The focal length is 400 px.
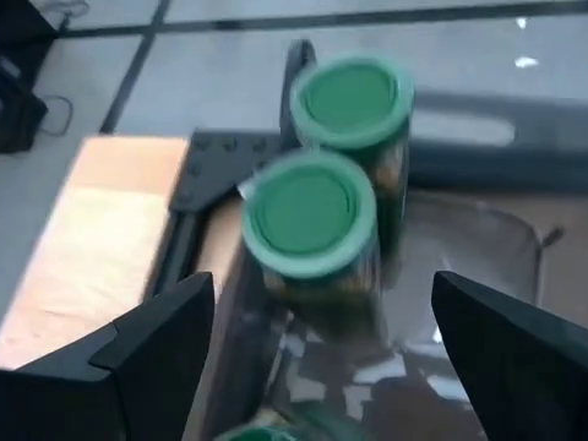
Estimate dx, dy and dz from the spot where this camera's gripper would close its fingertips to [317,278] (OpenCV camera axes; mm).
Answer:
(0, -2, 12)

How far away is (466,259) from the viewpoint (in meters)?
0.218

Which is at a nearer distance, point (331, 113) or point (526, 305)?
point (526, 305)

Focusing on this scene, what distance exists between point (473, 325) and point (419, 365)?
0.129 meters

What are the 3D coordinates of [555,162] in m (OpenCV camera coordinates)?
(0.140, -0.031, 0.215)

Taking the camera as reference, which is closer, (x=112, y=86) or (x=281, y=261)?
(x=281, y=261)

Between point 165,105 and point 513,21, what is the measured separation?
4.097ft

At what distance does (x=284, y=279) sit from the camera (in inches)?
5.02

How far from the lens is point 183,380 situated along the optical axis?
0.086 m

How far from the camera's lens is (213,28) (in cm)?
164.3

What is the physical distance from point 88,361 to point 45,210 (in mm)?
1631

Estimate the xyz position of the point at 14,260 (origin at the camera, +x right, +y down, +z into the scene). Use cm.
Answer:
(-98.6, 14.0, 135.9)

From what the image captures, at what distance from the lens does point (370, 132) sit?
0.446 feet

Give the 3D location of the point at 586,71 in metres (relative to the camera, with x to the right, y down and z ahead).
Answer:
(0.855, -0.436, 1.176)

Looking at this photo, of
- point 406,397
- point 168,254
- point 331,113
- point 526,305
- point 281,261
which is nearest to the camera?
point 526,305

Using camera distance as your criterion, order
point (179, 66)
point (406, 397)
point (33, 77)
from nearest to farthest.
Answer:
1. point (406, 397)
2. point (179, 66)
3. point (33, 77)

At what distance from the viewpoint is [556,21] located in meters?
1.274

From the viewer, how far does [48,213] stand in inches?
55.87

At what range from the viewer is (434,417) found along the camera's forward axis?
19.3cm

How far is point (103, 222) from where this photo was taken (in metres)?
0.282

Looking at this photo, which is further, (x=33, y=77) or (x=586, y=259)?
(x=33, y=77)

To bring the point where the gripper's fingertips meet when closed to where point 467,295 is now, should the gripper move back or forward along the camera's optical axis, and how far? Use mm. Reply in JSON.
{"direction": "back", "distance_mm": 20}

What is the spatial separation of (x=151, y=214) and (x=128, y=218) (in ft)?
0.060

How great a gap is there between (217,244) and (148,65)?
5.375 ft

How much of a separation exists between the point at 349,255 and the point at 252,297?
0.112 m

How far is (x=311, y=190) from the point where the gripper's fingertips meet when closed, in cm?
3.7

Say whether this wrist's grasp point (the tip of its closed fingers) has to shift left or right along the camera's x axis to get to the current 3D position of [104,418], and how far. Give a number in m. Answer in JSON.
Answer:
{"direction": "left", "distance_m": 0.034}
